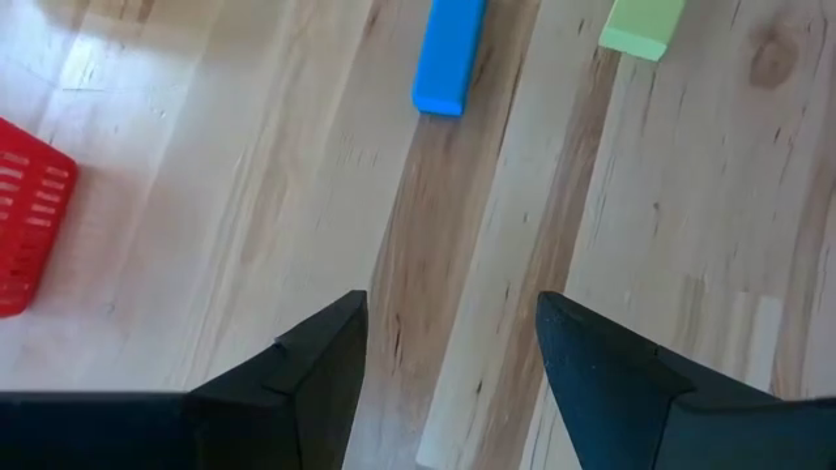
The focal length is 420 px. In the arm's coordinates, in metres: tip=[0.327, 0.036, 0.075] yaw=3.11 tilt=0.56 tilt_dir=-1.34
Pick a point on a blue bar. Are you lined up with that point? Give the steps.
Blue bar: at (453, 25)
Going straight down, the gripper lands at: (475, 316)
Offset right in the picture ≈ -0.006 m
Offset up in the picture ≈ 0.139 m
Picture right, in the arm's axes = (cos(yaw), sin(yaw)) = (cos(3.11), sin(3.11)) = (-1.000, 0.032)
Picture up, in the arm's axes = (-sin(yaw), cos(yaw)) = (-0.032, -1.000)
Move = offset right × picture right + offset up × picture up = -0.006 × (-1.000, 0.032) + 0.139 × (-0.032, -1.000) = (0.002, -0.139) m
New position = tip + move = (0.327, 0.036) + (0.002, -0.139) = (0.329, -0.103) m
Length of the move = √(0.002² + (-0.139)²) = 0.139 m
Lined up (within 0.02 m)? 0.139 ≥ 0.02, so no
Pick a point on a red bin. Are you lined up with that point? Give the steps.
Red bin: at (39, 171)
Going straight down, the gripper lands at: (475, 316)
Offset right in the picture ≈ -0.221 m
Offset up in the picture ≈ 0.074 m
Picture right, in the arm's axes = (cos(yaw), sin(yaw)) = (cos(3.11), sin(3.11)) = (-1.000, 0.032)
Picture up, in the arm's axes = (-sin(yaw), cos(yaw)) = (-0.032, -1.000)
Move = offset right × picture right + offset up × picture up = -0.221 × (-1.000, 0.032) + 0.074 × (-0.032, -1.000) = (0.219, -0.081) m
New position = tip + move = (0.327, 0.036) + (0.219, -0.081) = (0.546, -0.045) m
Length of the move = √(0.219² + (-0.081)²) = 0.233 m
Lined up (within 0.02 m)? 0.233 ≥ 0.02, so no
